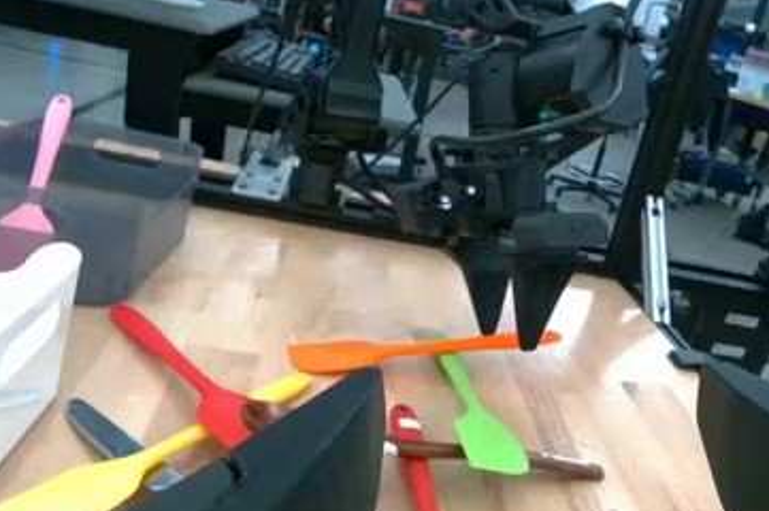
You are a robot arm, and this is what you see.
Turning the picture a quarter turn clockwise, is the pink spatula at pixel (26,231) then below or above the orange utensil at pixel (320,356)? above
To crop the pink spatula at pixel (26,231) out of this picture while leaving the orange utensil at pixel (320,356) in, which edge, left or right, should the crop come from? left
In a top-to-bottom list of what's in the photo, would the pink spatula at pixel (26,231) be placed after the orange utensil at pixel (320,356)? no
If y increases upward from the bottom of the image, is the y of the pink spatula at pixel (26,231) minus the y of the orange utensil at pixel (320,356) positive or negative? positive
